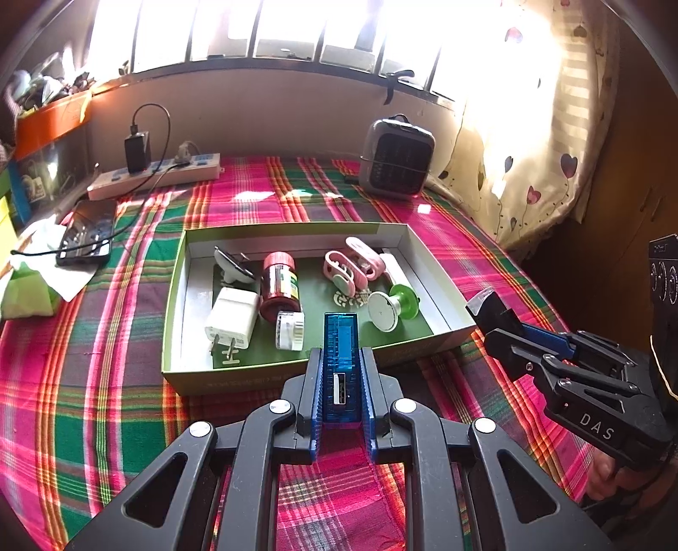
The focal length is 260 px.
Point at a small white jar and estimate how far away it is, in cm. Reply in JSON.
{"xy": [290, 330], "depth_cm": 17.1}
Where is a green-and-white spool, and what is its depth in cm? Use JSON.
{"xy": [392, 307], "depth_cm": 19.8}
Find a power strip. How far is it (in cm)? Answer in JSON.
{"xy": [157, 173], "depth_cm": 31.9}
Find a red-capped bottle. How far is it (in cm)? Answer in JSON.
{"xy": [279, 284], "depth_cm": 19.1}
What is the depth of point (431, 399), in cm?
18.2
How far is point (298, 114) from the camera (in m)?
0.465
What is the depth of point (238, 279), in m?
0.205
